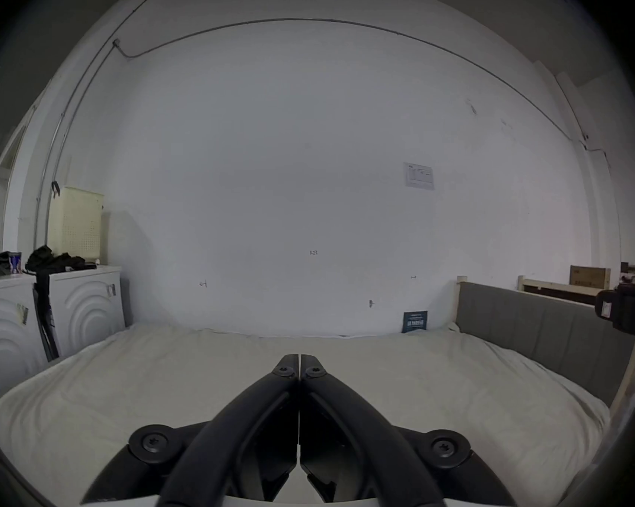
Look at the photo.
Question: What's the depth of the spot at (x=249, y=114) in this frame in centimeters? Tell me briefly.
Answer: The camera is 113.0cm from the spot at (x=249, y=114).

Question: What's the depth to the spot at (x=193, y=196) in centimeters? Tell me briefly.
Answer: The camera is 111.0cm from the spot at (x=193, y=196).

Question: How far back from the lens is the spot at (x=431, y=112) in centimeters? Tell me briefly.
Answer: The depth is 122.7cm.

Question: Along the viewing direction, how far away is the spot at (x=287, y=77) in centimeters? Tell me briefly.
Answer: Close to 114.2cm.

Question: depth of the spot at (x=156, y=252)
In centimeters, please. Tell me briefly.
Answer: Close to 109.1cm.

